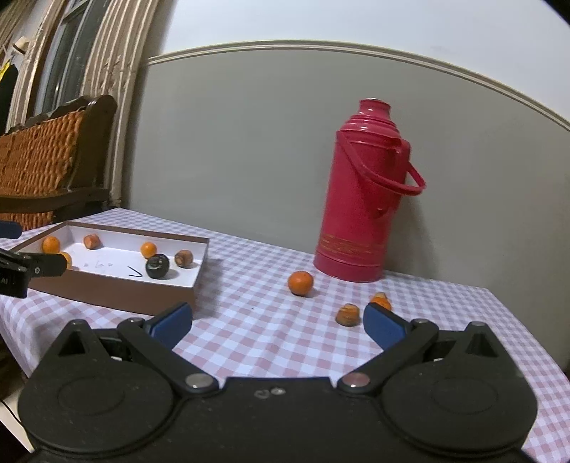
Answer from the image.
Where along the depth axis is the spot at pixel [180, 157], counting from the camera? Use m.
0.738 m, roughly.
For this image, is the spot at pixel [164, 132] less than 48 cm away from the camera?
No
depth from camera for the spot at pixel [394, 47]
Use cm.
Maybe 51.7 cm.
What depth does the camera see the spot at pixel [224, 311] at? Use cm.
Close to 33.8 cm.
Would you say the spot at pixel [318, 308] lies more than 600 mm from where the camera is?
No
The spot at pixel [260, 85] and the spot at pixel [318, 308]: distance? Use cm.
Roughly 58.0 cm in a straight line.
